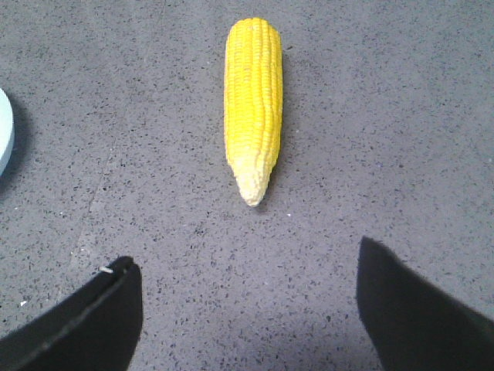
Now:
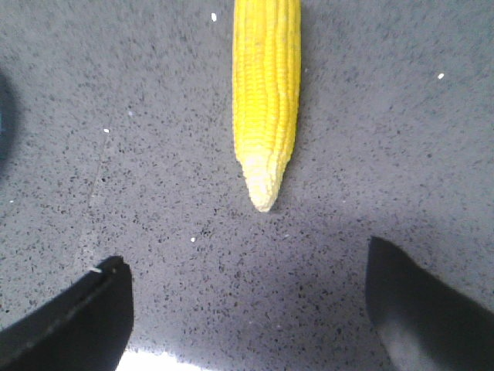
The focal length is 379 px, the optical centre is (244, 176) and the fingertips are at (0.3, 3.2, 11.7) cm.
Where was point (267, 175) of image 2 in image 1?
[255, 171]
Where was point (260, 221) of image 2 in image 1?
[250, 221]
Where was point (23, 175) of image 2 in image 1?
[29, 185]
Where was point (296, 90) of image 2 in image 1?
[280, 107]
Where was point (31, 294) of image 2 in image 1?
[25, 290]
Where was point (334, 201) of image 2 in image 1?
[318, 204]
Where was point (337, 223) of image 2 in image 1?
[322, 222]
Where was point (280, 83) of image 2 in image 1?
[265, 99]
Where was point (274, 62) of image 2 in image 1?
[260, 83]
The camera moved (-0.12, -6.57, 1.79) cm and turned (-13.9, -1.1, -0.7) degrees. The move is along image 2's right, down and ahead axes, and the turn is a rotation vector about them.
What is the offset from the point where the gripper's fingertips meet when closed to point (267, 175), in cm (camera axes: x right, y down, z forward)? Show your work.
Match in image 1: (255, 171)
Lens distortion: small
Without the rotation = (255, 171) rotated by (13.9, 1.1, 0.7) degrees = (263, 77)
Parallax in y = 77 - 175 = -98 px
Pixels from centre = 77 - 176 = -99 px
Depth = (focal length * move down - pixels from centre * move ahead) / parallax = (379 * (-6.57) - (-99) * 1.79) / (-98) = (-2490.03 - (-177.21)) / (-98) = -2312.82 / (-98) = 23.6 cm
Right of the camera = (x - centre x) * depth / focal length = (267 - 244) * 23.6 / 379 = 1.4 cm
Down from the camera = (y - centre y) * depth / focal length = (175 - 176) * 23.6 / 379 = -0.1 cm
Offset = (right, down, depth) - fingertips = (1.4, -0.1, 23.6) - (0.3, 3.2, 11.7) = (1.1, -3.3, 11.9) cm
Is that point where the fingertips would close? no
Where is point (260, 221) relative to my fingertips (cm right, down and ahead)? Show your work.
Match in image 1: (250, 221)
Lens distortion: small
Without the rotation = (250, 221) rotated by (13.9, 1.1, 0.7) degrees = (257, 129)
Parallax in y = 129 - 221 = -92 px
Pixels from centre = 129 - 176 = -47 px
Depth = (focal length * move down - pixels from centre * move ahead) / parallax = (379 * (-6.57) - (-47) * 1.79) / (-92) = (-2490.03 - (-84.13)) / (-92) = -2405.9 / (-92) = 26.2 cm
Right of the camera = (x - centre x) * depth / focal length = (260 - 244) * 26.2 / 379 = 1.1 cm
Down from the camera = (y - centre y) * depth / focal length = (221 - 176) * 26.2 / 379 = 3.1 cm
Offset = (right, down, depth) - fingertips = (1.1, 3.1, 26.2) - (0.3, 3.2, 11.7) = (0.8, -0.1, 14.5) cm
Is that point where the fingertips would close? no
